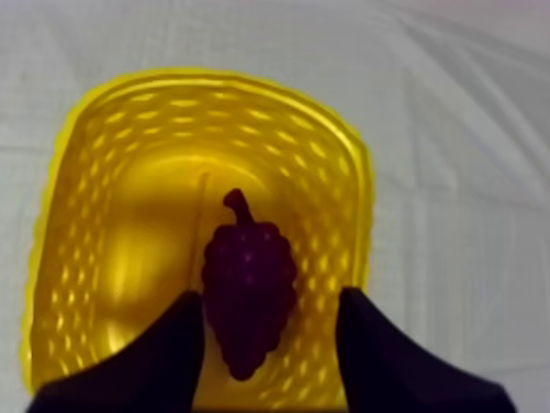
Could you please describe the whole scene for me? A yellow plastic basket with a textured pattern sits on a pale, slightly creased surface. Inside it is a dark purple toy bunch of grapes with a stem. Two dark gripper fingers reach in from the bottom of the picture.
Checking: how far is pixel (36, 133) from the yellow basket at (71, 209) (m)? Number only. 0.12
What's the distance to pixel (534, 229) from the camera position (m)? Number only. 0.38
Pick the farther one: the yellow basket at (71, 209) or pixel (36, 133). pixel (36, 133)
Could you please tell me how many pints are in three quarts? Six pints
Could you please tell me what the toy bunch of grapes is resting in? A yellow basket
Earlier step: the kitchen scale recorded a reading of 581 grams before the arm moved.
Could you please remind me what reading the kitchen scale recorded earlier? 581 grams
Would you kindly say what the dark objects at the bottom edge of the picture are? The gripper's fingers
